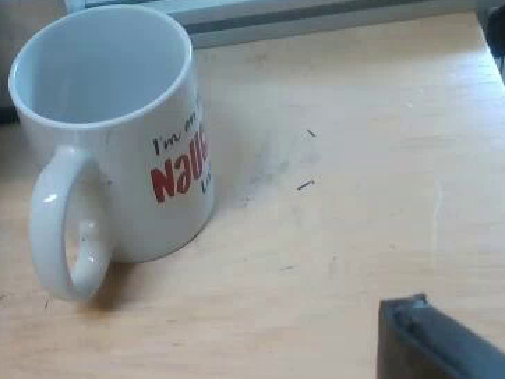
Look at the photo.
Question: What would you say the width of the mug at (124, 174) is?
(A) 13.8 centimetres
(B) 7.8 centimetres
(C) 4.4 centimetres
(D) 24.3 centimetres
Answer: B

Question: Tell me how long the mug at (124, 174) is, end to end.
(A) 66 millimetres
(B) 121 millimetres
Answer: B

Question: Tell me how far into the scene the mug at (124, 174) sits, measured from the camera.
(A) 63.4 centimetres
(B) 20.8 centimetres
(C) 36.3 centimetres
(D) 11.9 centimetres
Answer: C

